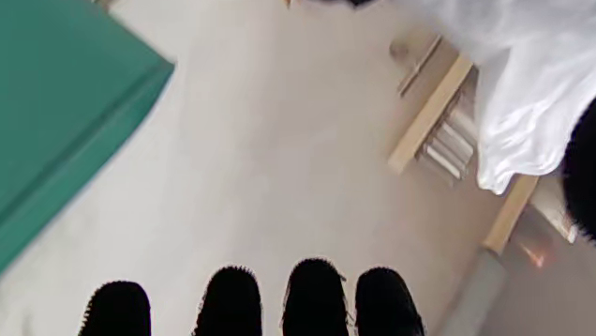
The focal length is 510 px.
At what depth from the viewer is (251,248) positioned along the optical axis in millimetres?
686

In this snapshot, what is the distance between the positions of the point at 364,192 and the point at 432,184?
117mm

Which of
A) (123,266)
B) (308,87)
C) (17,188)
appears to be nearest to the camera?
(17,188)

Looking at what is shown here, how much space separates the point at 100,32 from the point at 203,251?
40.6 cm

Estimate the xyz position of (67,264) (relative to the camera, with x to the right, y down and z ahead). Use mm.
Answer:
(-271, 114, 610)

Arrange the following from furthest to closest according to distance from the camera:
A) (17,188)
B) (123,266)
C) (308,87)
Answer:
(308,87) → (123,266) → (17,188)

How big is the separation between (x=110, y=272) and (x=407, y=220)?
1.357 feet

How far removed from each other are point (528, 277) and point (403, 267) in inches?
9.17

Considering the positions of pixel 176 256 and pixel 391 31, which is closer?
pixel 176 256

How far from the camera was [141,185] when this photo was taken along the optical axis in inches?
25.81

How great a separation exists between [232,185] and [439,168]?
322mm

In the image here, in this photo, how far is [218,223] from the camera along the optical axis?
679mm

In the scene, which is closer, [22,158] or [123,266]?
[22,158]

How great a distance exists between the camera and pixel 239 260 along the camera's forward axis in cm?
67.7

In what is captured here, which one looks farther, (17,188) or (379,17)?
(379,17)

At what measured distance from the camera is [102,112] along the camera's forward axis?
28.8cm

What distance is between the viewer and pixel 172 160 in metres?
0.675

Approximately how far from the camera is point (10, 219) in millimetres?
256

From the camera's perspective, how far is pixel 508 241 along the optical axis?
804 mm

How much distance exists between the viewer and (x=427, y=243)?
0.757 meters

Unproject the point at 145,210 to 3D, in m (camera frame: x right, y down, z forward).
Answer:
(-0.190, 0.054, 0.652)

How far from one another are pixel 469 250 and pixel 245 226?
0.353 meters

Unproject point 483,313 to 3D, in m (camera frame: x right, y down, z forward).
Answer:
(0.285, 0.223, 0.763)
